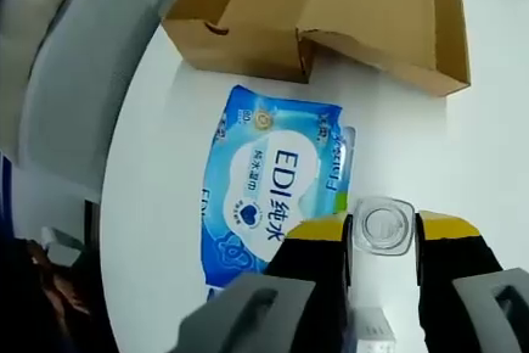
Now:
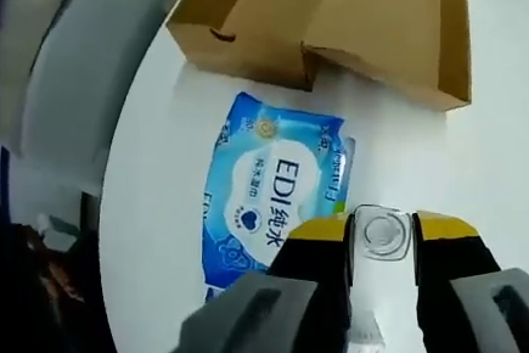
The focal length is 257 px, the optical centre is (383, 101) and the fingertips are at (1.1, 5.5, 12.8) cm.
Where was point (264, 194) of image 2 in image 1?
[263, 186]
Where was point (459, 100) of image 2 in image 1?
[459, 82]
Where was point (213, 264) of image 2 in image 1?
[213, 263]
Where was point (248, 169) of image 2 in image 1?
[246, 162]
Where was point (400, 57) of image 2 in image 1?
[397, 43]
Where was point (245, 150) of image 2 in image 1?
[242, 143]
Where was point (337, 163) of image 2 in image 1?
[337, 151]
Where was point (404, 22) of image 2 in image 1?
[398, 10]
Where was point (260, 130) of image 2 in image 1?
[257, 122]
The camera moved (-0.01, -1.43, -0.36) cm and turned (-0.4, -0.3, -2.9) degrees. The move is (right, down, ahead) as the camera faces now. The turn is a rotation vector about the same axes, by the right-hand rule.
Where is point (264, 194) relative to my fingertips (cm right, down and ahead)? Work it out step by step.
Match in image 1: (263, 186)
Lens distortion: too large to triangulate
Depth ~ 18.3 cm
Right of the camera ~ -9.7 cm
Down from the camera ~ 7.5 cm
From the fingertips = (right, down, depth) - fingertips = (-9.7, 7.5, 18.3) - (1.1, 5.5, 12.8) = (-10.8, 2.0, 5.5) cm
Between the fingers? no
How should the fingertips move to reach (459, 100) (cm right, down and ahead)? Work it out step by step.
Match in image 1: (459, 82)
Lens distortion: too large to triangulate
Depth ~ 22.8 cm
Right of the camera ~ 7.0 cm
Down from the camera ~ -0.1 cm
From the fingertips = (right, down, depth) - fingertips = (7.0, -0.1, 22.8) - (1.1, 5.5, 12.8) = (5.9, -5.6, 10.0) cm
Between the fingers? no
